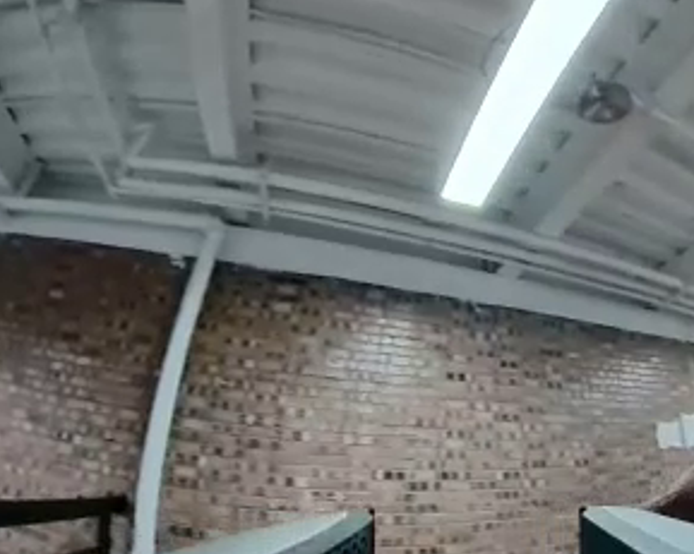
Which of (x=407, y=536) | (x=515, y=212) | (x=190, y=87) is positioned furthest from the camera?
(x=515, y=212)

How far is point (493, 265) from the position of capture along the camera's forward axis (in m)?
2.557

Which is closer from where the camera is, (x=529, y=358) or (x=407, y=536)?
(x=407, y=536)

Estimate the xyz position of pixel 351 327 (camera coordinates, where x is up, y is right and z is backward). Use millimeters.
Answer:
(-299, 22, -2230)

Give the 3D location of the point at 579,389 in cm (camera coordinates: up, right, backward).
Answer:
(-77.6, 158.6, -208.5)

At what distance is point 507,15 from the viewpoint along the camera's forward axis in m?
1.370

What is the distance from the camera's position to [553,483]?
69.67 inches

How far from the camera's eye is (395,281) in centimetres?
239.0

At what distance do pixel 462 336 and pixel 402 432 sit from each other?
736mm

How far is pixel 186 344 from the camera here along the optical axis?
6.504ft

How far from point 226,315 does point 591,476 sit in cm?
254.1

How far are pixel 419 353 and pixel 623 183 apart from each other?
176.0 cm

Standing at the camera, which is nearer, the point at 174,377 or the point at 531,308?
the point at 174,377

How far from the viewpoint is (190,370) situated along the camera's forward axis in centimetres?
205.2

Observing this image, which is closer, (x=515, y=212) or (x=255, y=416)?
(x=255, y=416)

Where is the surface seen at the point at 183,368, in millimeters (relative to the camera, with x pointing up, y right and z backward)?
(-470, -921, -2056)

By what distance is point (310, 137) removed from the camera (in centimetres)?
224.5

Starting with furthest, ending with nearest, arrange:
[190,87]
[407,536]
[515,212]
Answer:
[515,212], [190,87], [407,536]

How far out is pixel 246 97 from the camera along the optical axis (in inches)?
77.95

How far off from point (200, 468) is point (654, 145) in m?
3.100

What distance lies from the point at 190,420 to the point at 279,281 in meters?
0.935

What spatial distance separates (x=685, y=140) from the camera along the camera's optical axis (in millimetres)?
1492

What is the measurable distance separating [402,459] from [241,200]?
1.703 m
